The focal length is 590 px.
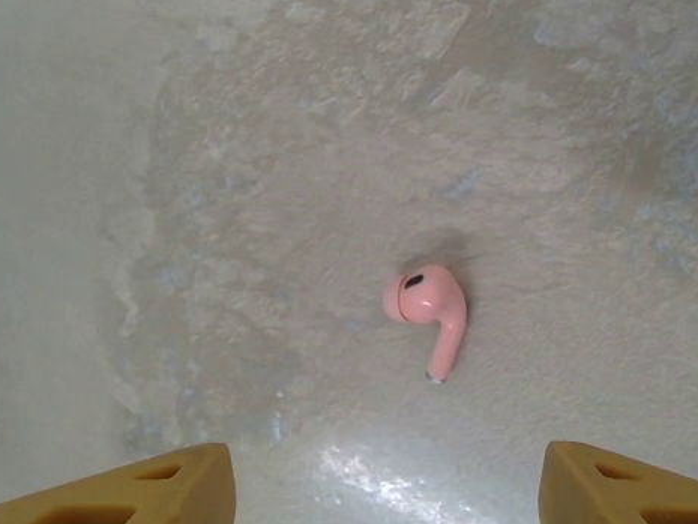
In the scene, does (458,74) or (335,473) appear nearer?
(458,74)

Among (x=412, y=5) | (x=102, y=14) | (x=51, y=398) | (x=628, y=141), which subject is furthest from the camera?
(x=51, y=398)

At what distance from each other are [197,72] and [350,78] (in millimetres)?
56

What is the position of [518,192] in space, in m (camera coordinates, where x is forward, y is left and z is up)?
(0.150, -0.044, 0.018)

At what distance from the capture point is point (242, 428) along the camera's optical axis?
20.2cm

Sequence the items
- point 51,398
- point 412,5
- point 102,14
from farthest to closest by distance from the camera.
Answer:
point 51,398
point 102,14
point 412,5

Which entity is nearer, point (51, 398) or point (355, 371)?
point (355, 371)

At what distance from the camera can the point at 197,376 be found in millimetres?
209

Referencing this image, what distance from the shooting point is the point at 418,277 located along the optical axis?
153 mm

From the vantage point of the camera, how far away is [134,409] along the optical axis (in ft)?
0.74

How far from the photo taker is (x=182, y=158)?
7.92 inches

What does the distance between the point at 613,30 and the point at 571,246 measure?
52 millimetres

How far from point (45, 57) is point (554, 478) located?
0.23m

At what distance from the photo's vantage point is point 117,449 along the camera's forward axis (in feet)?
0.76

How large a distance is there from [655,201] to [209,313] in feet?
0.46

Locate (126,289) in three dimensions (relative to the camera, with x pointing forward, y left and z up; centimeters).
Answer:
(22.1, 8.1, -1.0)

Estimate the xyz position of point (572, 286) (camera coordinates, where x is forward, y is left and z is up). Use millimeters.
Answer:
(147, -57, -6)

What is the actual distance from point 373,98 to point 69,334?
0.510ft

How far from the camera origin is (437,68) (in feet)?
0.51

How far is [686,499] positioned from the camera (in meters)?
0.07

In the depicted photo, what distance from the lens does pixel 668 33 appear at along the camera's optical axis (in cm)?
13.0

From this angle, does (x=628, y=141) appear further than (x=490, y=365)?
No
